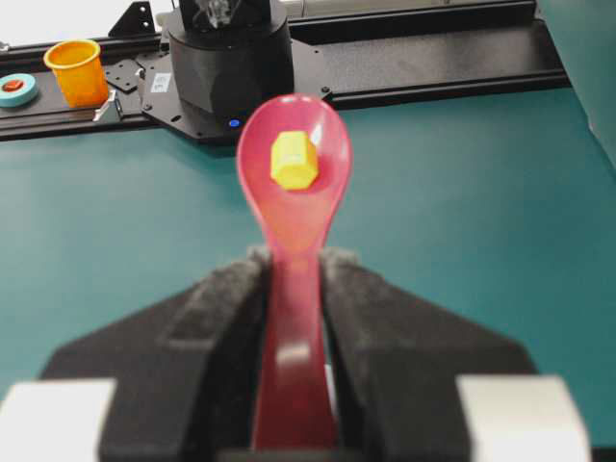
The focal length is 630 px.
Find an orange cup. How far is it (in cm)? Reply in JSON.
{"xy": [77, 68], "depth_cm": 62.8}
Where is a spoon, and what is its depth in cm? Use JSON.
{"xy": [291, 192], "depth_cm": 17.3}
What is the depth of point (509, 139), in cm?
60.2
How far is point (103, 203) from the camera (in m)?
0.560
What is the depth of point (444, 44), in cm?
71.0
